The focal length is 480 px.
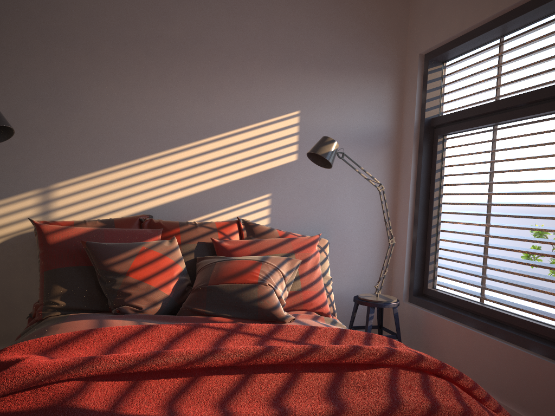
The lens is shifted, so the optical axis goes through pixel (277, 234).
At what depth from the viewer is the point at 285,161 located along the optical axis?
12.1 feet

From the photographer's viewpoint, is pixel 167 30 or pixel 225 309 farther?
pixel 167 30

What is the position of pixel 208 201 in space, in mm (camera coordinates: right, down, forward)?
(-511, -241, 3549)

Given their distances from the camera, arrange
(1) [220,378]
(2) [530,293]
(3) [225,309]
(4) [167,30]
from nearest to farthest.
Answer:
(1) [220,378], (3) [225,309], (2) [530,293], (4) [167,30]

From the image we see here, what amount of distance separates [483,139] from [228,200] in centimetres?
183

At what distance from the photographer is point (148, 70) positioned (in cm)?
337

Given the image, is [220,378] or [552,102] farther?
[552,102]

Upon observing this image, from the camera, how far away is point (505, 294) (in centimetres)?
298

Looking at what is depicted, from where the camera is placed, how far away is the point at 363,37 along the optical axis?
3772 mm

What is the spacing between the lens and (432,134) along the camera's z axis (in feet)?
12.2

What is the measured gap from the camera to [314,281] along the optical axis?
3006 mm

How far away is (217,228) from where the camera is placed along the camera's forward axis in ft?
10.8

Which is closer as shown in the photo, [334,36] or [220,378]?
[220,378]

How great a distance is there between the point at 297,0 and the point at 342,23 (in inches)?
15.3

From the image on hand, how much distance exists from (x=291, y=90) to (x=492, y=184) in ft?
5.24

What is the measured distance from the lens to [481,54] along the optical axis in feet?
10.7

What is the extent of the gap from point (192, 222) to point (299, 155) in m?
1.00

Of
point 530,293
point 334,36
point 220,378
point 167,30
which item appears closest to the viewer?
point 220,378

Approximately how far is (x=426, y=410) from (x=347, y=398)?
0.86ft

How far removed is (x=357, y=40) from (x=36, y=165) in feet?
8.33

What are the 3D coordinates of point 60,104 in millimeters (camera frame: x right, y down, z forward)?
(-1461, -875, 3238)

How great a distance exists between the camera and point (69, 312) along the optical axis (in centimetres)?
259

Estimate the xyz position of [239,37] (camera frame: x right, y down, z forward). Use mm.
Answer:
(-280, -1443, 3517)
